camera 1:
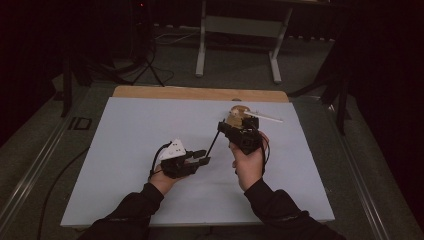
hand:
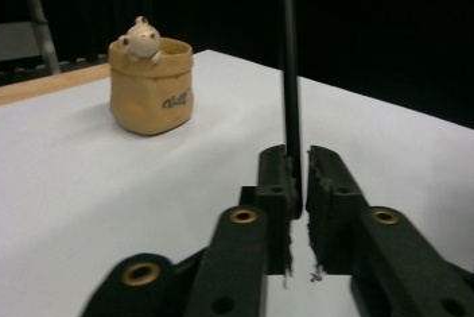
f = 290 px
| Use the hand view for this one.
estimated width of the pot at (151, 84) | 7.4cm. |
